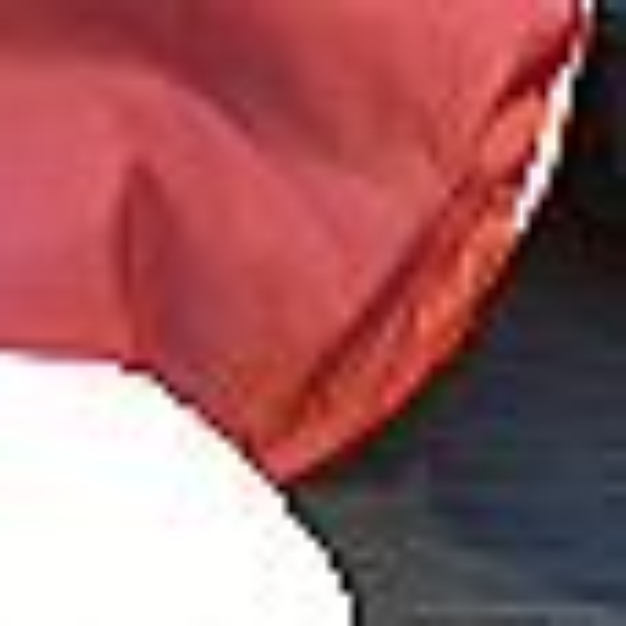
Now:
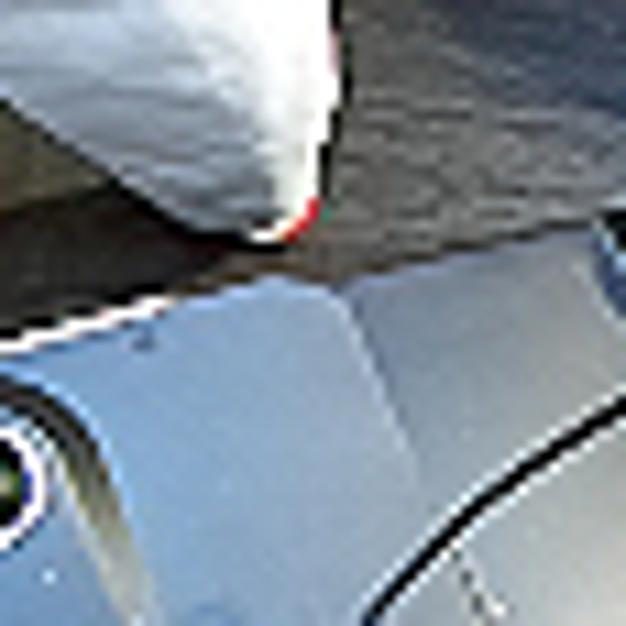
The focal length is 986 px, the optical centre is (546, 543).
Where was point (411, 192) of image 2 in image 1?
out of view
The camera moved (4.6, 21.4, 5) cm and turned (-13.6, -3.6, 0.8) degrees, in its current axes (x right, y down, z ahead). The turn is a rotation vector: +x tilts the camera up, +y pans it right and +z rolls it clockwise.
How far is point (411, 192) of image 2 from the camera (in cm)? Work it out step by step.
Same point in image 1: out of view, so can't triangulate
Depth ≈ 79.7 cm
